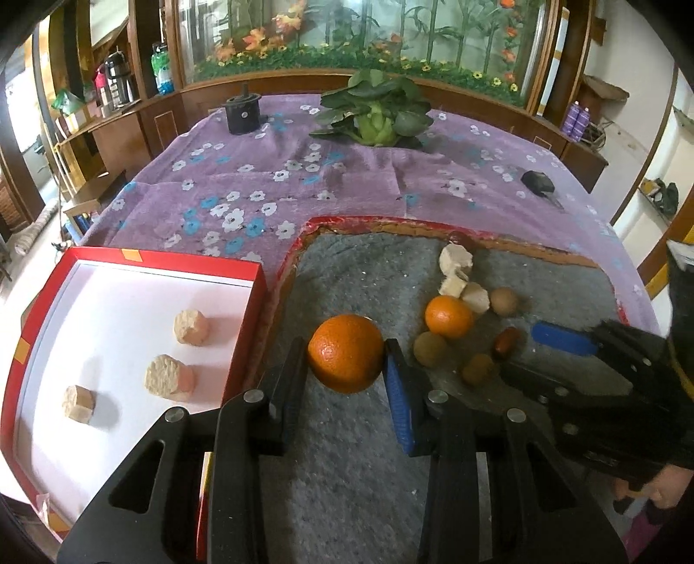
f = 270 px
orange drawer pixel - not visible
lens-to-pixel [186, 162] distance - 12.7 in
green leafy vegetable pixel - [375, 114]
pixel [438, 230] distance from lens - 9.2 in
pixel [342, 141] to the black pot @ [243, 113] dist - 7.0 in
